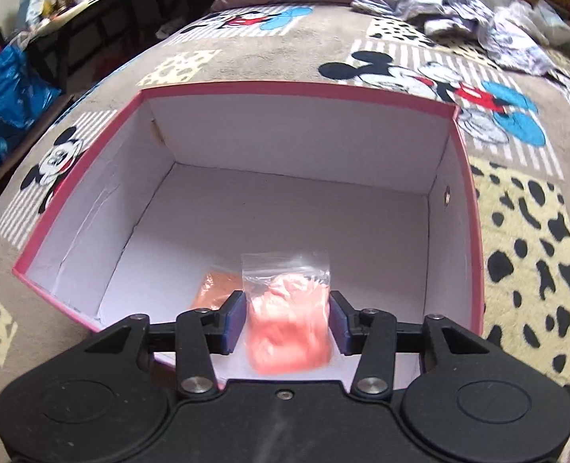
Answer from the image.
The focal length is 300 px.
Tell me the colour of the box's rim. Pink
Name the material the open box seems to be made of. Cardboard
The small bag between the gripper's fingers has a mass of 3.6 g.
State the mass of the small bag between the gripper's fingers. The small bag has a mass of 3.6 g.
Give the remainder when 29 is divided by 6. Five
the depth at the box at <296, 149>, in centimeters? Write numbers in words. Twenty-six centimetres
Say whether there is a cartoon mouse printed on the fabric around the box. Yes, there is
